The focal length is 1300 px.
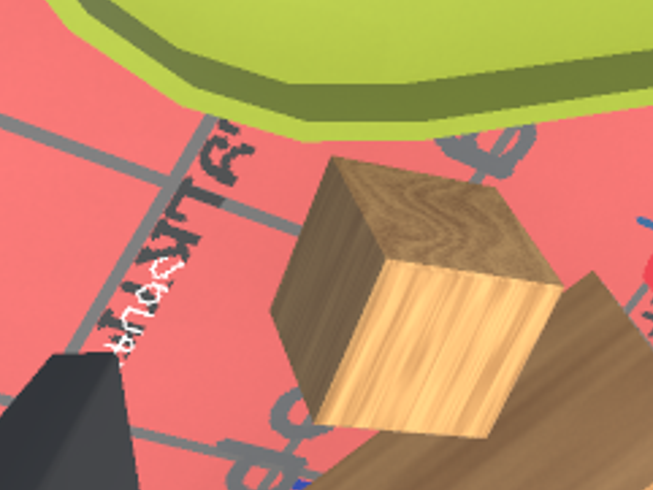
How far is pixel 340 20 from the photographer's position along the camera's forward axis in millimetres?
144

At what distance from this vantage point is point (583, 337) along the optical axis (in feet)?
0.569

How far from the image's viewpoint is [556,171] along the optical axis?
168 mm

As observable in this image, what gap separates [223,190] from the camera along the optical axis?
0.513 ft

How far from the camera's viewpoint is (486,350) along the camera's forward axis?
0.493ft

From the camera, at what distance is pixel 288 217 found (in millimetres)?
161

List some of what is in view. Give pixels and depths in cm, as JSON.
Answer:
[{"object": "block", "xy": [410, 301], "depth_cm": 14.3}]
